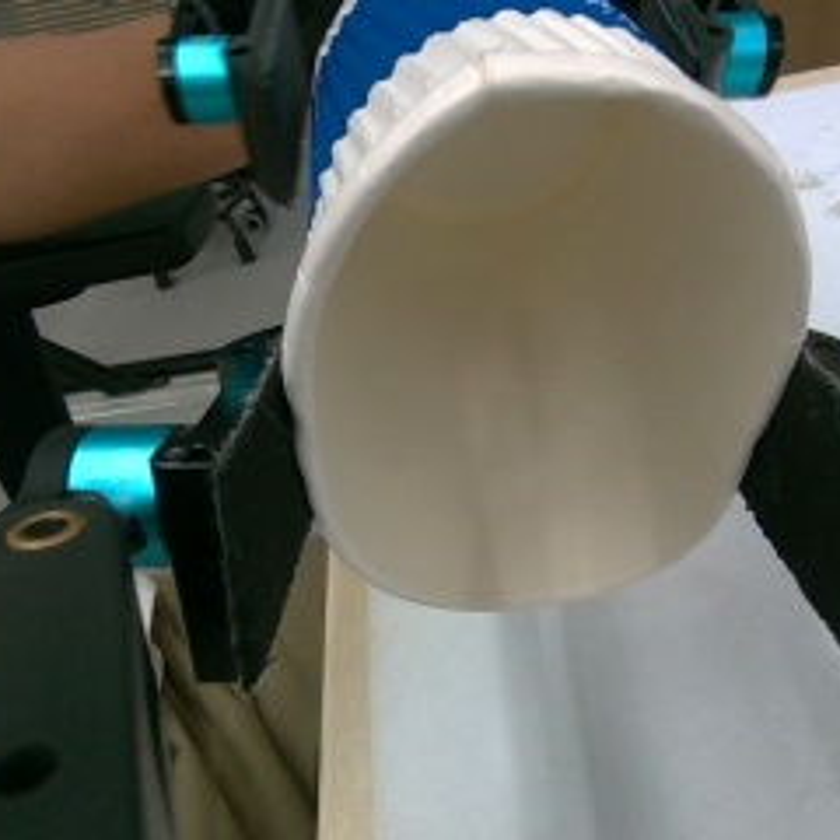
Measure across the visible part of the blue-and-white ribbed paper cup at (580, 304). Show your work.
Real size ≈ 6.0 cm
Opposite edges: (292, 304), (806, 304)
Size in pixels = 806 - 292 = 514 px
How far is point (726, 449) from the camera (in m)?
0.105
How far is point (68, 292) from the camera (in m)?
0.390
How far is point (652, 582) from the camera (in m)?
0.225
